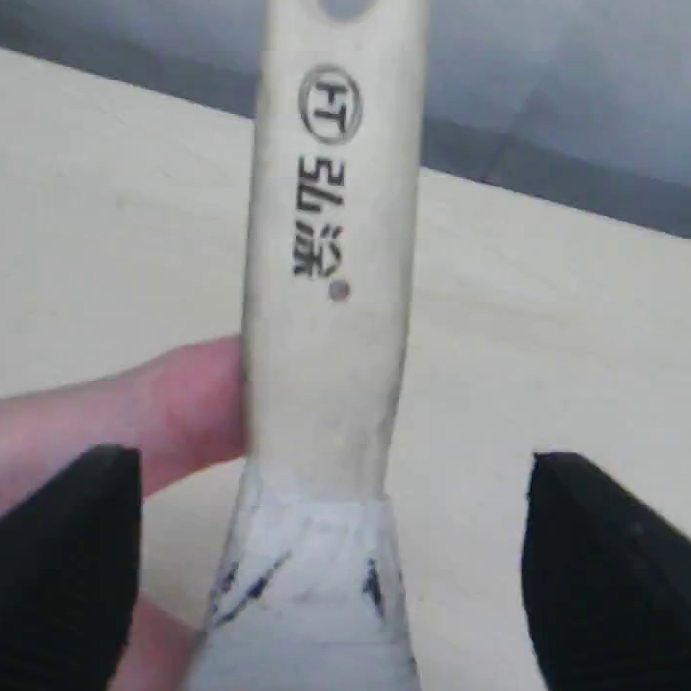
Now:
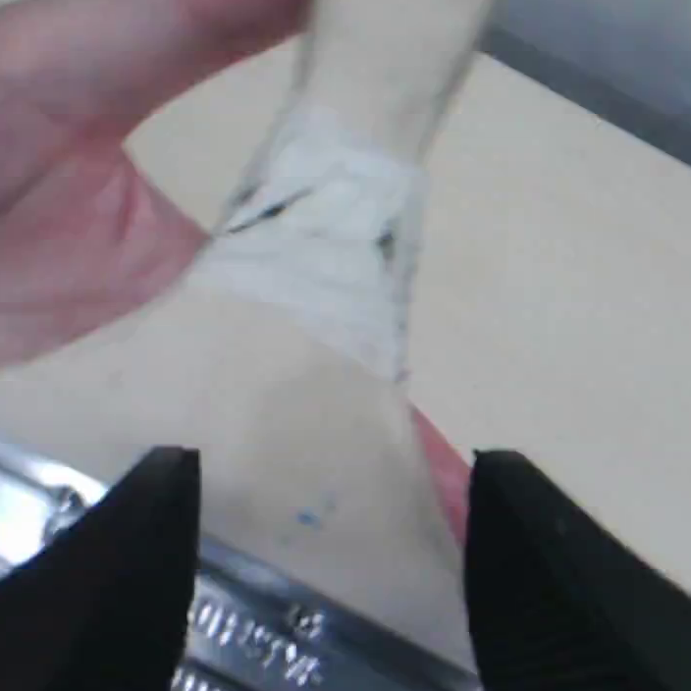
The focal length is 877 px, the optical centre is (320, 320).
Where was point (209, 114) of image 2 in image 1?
out of view
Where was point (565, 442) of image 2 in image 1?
[413, 626]
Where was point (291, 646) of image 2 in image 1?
out of view
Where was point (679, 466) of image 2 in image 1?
hidden
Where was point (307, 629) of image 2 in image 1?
out of view
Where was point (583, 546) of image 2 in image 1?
on the gripper
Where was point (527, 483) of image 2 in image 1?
on the gripper
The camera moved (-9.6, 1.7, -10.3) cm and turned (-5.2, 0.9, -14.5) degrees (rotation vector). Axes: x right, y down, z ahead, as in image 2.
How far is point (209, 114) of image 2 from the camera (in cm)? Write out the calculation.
In image 1: out of view, so can't triangulate
Depth by eye: about 38.0 cm
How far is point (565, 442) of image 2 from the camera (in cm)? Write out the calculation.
In image 1: (413, 626)
Lens distortion: small
Corrected for the turn = (413, 626) rotated by (5.2, -0.9, 14.5) degrees = (329, 551)
Disparity in x = 329 - 565 = -236 px
Pixels from centre = 329 - 320 = 9 px
Depth = (focal length * move right - pixels from centre * move ahead) / disparity = (877 * (-9.6) - 9 * (-10.3)) / (-236) = (-8419.2 - (-92.7)) / (-236) = -8326.5 / (-236) = 35.3 cm
